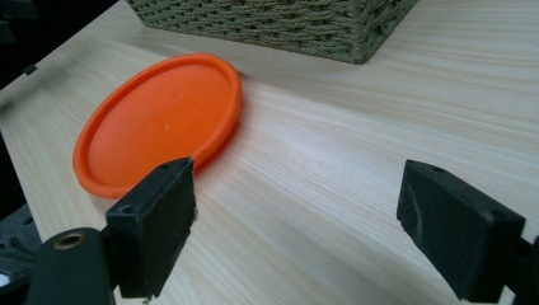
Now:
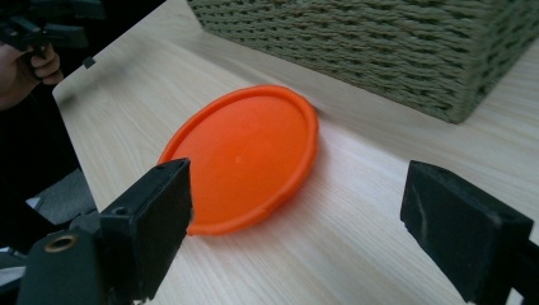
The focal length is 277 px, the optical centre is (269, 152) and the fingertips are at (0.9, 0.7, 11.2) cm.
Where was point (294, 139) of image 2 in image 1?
[216, 98]
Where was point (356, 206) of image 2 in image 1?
[272, 146]
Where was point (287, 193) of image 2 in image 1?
[209, 148]
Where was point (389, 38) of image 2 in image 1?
out of view
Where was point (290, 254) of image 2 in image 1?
[214, 203]
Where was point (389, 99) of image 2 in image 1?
[305, 54]
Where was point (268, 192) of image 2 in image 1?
[193, 150]
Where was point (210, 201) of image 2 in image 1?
[136, 166]
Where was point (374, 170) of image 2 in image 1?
[290, 114]
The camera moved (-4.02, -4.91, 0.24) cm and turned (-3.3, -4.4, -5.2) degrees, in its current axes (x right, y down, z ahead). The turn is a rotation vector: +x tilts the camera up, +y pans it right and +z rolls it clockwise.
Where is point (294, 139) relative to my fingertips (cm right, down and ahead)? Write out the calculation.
In image 1: (216, 98)
Lens distortion: small
Corrected for the turn = (216, 98) rotated by (3.3, 4.4, 5.2) degrees = (243, 78)
Disparity in y = 78 - 139 = -61 px
Pixels from centre = 78 - 152 = -74 px
Depth = (focal length · move down - pixels from centre · move ahead) / disparity = (277 · (-4.91) - (-74) · 0.24) / (-61) = (-1360.07 - (-17.76)) / (-61) = -1342.31 / (-61) = 22.0 cm
Right of the camera = (x - centre x) · depth / focal length = (294 - 269) · 22.0 / 277 = 2.0 cm
Down from the camera = (y - centre y) · depth / focal length = (139 - 152) · 22.0 / 277 = -1.0 cm
Offset = (right, down, depth) - fingertips = (2.0, -1.0, 22.0) - (0.9, 0.7, 11.2) = (1.1, -1.7, 10.8) cm
Is that point where the fingertips would close? no
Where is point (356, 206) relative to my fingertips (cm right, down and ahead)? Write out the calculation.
In image 1: (272, 146)
Lens distortion: small
Corrected for the turn = (272, 146) rotated by (3.3, 4.4, 5.2) degrees = (295, 131)
Disparity in y = 131 - 206 = -75 px
Pixels from centre = 131 - 152 = -21 px
Depth = (focal length · move down - pixels from centre · move ahead) / disparity = (277 · (-4.91) - (-21) · 0.24) / (-75) = (-1360.07 - (-5.04)) / (-75) = -1355.03 / (-75) = 18.1 cm
Right of the camera = (x - centre x) · depth / focal length = (356 - 269) · 18.1 / 277 = 5.7 cm
Down from the camera = (y - centre y) · depth / focal length = (206 - 152) · 18.1 / 277 = 3.5 cm
Offset = (right, down, depth) - fingertips = (5.7, 3.5, 18.1) - (0.9, 0.7, 11.2) = (4.8, 2.8, 6.9) cm
Is that point where the fingertips would close? no
